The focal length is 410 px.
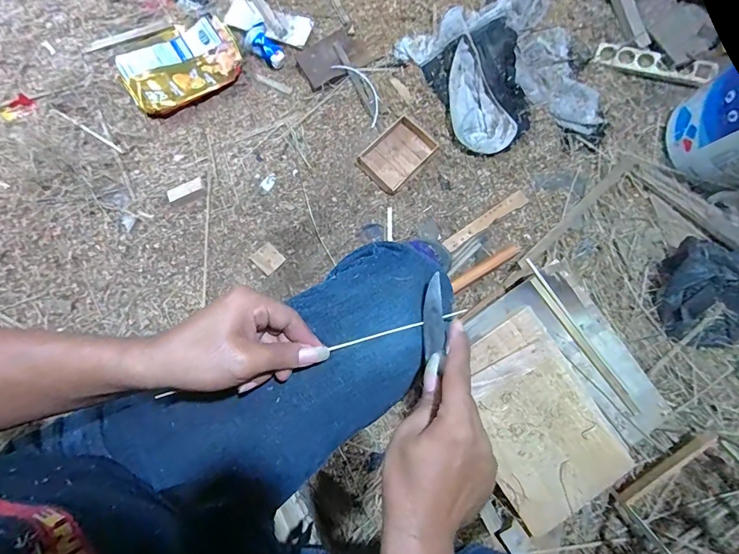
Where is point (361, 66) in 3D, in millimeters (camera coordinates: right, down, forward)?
(-21, -514, 1003)

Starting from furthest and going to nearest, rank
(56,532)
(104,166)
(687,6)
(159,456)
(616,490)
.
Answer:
(687,6), (104,166), (616,490), (159,456), (56,532)

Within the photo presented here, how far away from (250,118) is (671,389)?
43.80 inches

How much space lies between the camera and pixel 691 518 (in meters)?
0.803

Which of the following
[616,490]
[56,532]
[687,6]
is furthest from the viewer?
[687,6]

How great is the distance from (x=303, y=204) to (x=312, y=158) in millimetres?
125

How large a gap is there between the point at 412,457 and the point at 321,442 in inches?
4.76

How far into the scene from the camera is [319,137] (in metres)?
0.983

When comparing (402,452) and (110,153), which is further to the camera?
(110,153)

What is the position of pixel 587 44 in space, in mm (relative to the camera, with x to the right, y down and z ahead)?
(559, -595, 1052)

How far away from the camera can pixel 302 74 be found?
1011mm

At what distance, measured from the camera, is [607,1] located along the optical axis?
1.096 m

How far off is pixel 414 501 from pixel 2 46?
1.429m

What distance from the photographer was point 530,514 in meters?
0.603

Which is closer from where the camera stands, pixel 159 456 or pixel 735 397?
pixel 159 456

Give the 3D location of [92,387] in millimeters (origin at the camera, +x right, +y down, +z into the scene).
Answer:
(-210, 83, 310)

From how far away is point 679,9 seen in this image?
1.042m

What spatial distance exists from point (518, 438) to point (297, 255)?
575 millimetres

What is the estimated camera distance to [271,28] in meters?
1.011

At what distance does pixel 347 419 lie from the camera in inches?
15.06

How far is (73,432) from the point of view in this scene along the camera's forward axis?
41.4cm

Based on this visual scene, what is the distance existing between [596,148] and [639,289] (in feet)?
1.159

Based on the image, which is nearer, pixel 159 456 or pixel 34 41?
pixel 159 456
